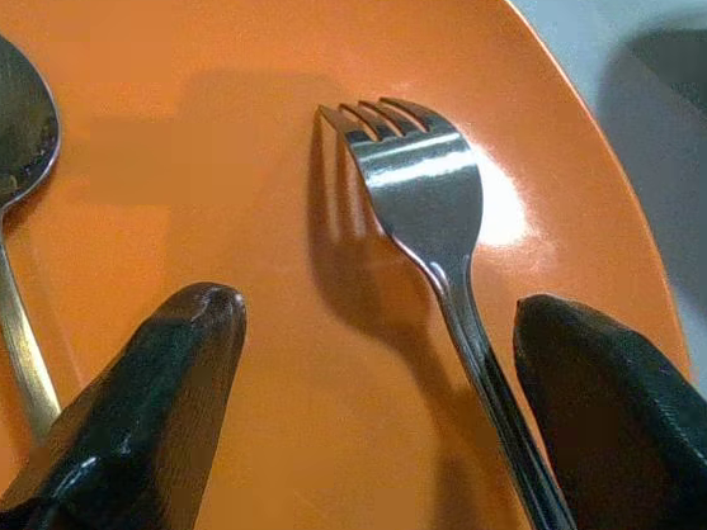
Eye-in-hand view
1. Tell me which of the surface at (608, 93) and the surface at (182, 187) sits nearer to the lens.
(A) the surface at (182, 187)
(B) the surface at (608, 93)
A
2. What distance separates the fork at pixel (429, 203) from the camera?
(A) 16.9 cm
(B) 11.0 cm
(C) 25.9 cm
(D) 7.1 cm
B
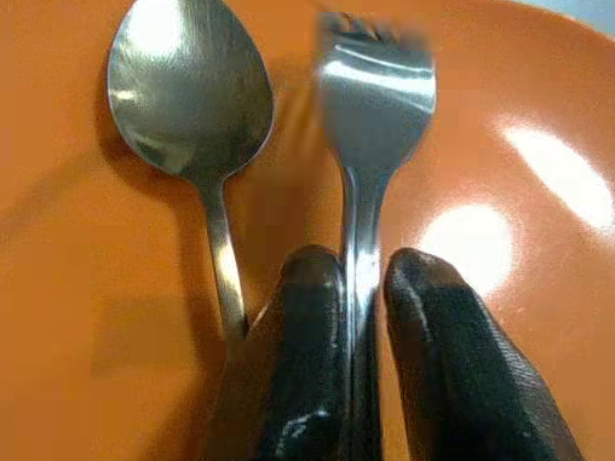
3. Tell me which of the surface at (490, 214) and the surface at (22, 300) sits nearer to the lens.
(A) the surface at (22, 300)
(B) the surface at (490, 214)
A
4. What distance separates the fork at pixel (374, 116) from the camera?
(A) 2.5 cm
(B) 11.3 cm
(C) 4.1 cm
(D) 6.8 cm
B
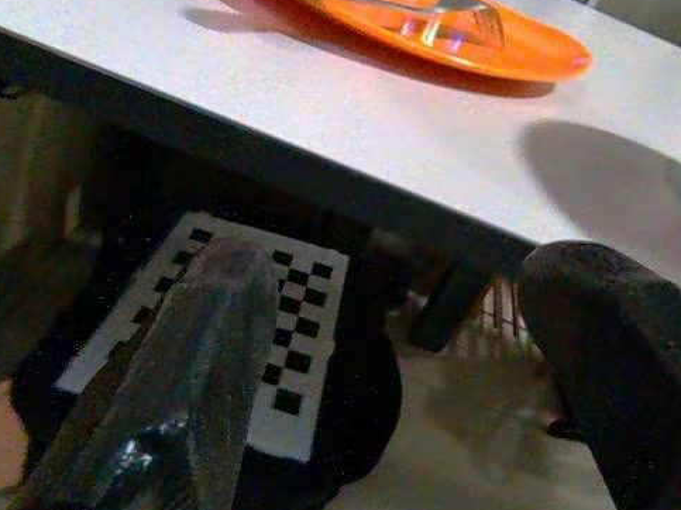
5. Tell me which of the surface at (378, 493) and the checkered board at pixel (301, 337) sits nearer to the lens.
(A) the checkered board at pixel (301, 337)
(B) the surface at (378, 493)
A
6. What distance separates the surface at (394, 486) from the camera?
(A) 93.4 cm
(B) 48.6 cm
A
